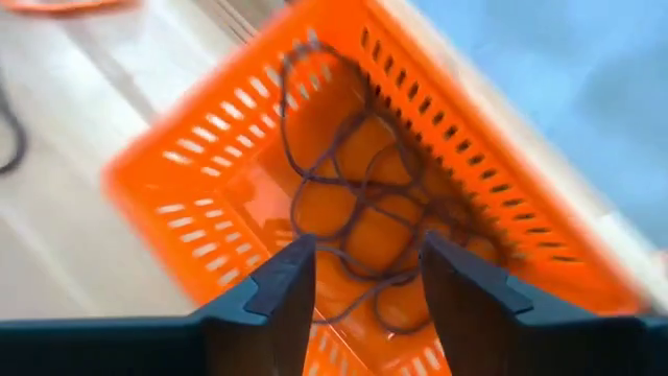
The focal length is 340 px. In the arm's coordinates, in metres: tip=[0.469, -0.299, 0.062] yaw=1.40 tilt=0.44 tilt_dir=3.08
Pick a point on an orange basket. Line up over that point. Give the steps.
Orange basket: at (203, 181)
Going straight down, the gripper lands at: (369, 234)
Gap right in the image ≈ -0.074 m
Gap up in the image ≈ 0.025 m
Image right, in the arm's axes = (cos(yaw), sin(yaw)) = (cos(1.40), sin(1.40)) = (0.170, 0.985)
Image up, in the arm's axes = (-sin(yaw), cos(yaw)) = (-0.985, 0.170)
Move = gap right × image right + gap up × image up = -0.074 × (0.170, 0.985) + 0.025 × (-0.985, 0.170) = (-0.037, -0.069) m
New position = tip + move = (0.469, -0.299) + (-0.037, -0.069) = (0.432, -0.368) m
Distance to move = √((-0.037)² + (-0.069)²) = 0.078 m
Lined up before the move (within 0.02 m)? 0.078 ≥ 0.02, so no
